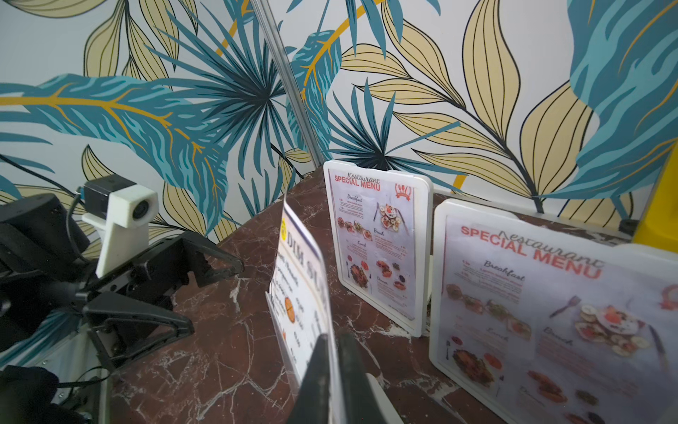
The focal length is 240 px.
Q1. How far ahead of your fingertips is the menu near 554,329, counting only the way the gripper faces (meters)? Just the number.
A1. 0.061

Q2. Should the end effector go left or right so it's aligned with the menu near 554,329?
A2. right

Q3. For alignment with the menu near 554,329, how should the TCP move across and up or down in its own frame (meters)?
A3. right: 0.165, then down: 0.067

